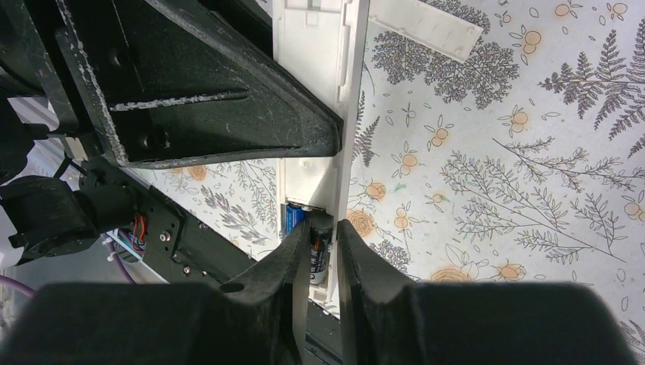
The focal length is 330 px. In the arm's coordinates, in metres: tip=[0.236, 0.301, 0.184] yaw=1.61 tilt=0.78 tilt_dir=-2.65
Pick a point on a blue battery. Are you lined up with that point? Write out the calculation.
Blue battery: at (294, 211)
Going straight down, the gripper lands at: (323, 226)
Offset right in the picture ≈ -0.010 m
Offset up in the picture ≈ 0.008 m
Picture right, in the arm's axes = (cos(yaw), sin(yaw)) = (cos(1.61), sin(1.61)) = (-0.039, 0.999)
Picture up, in the arm's axes = (-sin(yaw), cos(yaw)) = (-0.999, -0.039)
Move = offset right * picture right + offset up * picture up = -0.010 * (-0.039, 0.999) + 0.008 * (-0.999, -0.039) = (-0.008, -0.010) m
Goal = tip + move = (0.236, 0.301) + (-0.008, -0.010) = (0.228, 0.291) m
Distance to move = sqrt((-0.008)^2 + (-0.010)^2) = 0.013 m
Lined up (within 0.02 m)? 0.013 < 0.02, so yes
